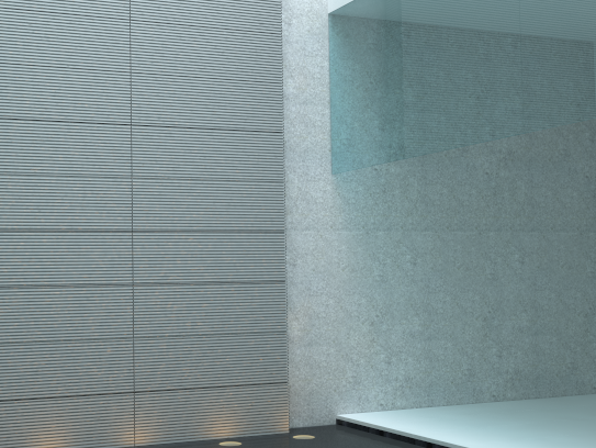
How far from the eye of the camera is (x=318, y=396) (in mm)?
6310

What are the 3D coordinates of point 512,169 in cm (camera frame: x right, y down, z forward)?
(154, -39, 713)

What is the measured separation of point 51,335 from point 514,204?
11.5 ft

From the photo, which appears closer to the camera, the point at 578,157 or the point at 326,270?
the point at 326,270

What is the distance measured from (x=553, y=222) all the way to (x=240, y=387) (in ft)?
9.24

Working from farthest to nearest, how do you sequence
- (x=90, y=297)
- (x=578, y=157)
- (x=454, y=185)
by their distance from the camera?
(x=578, y=157)
(x=454, y=185)
(x=90, y=297)

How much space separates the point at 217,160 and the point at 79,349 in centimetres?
140

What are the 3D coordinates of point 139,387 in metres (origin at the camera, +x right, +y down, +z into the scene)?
(-0.91, 0.94, 5.57)

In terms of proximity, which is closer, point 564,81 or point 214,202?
point 564,81

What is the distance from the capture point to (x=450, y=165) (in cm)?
689

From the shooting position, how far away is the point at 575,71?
14.6ft

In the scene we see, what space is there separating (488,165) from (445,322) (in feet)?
3.86

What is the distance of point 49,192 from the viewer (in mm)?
5402

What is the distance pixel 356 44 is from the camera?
6.18 meters

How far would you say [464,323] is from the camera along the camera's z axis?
6.86 metres

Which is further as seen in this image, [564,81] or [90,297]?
[90,297]

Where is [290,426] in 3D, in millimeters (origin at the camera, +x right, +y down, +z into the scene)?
(-51, 1291, 6207)

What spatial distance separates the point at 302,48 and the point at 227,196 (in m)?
1.19

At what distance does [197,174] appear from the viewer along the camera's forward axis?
582 centimetres

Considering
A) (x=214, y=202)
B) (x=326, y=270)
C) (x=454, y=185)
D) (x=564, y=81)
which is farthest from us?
(x=454, y=185)

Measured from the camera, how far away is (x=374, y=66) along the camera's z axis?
236 inches

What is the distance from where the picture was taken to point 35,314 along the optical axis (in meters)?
5.33

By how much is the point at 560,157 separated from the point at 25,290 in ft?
13.4
